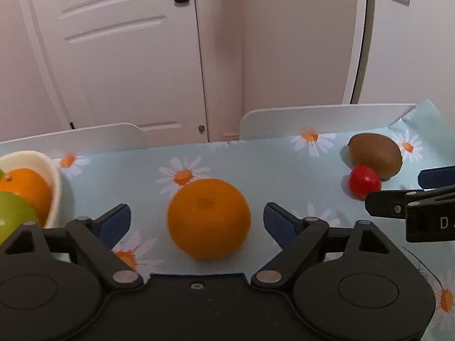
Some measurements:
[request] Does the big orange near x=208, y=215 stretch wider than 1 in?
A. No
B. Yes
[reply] B
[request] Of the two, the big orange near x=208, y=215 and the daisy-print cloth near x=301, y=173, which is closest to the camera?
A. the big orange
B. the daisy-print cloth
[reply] A
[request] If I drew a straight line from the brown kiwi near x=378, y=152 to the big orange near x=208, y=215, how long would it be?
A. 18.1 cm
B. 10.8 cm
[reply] A
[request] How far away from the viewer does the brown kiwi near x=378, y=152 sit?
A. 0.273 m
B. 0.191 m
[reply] B
